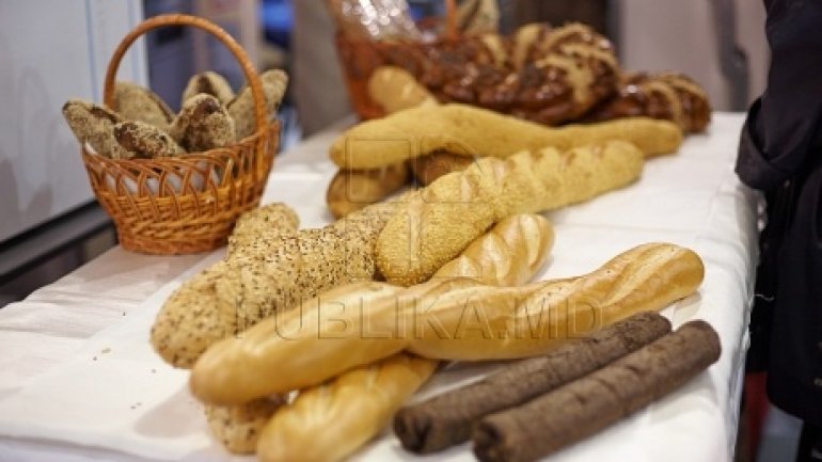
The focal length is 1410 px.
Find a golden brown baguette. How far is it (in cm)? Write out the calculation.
Position in the image: (438, 324)
Endpoints: (194, 371), (702, 273)
Apparent size = √((702 − 194)² + (371 − 273)²) = 517 px
Actual size ≈ 50.8 cm
Distance = focal length × actual size ÷ apparent size = 1410 × 50.8 ÷ 517 = 138.5 cm
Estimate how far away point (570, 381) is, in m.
1.321
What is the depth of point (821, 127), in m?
1.722
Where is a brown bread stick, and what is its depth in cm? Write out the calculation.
Position in the image: (520, 384)
Endpoints: (400, 437), (667, 320)
Apparent size = √((667 − 400)² + (437 − 320)²) = 292 px
Actual size ≈ 26.9 cm
Distance = focal length × actual size ÷ apparent size = 1410 × 26.9 ÷ 292 = 129.9 cm
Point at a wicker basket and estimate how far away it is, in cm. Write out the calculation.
Position in the image: (185, 179)
Endpoints: (155, 252), (232, 38)
Apparent size = √((232 − 155)² + (252 − 38)²) = 227 px
Actual size ≈ 28.1 cm
Distance = focal length × actual size ÷ apparent size = 1410 × 28.1 ÷ 227 = 174.5 cm
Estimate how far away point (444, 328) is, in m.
1.375
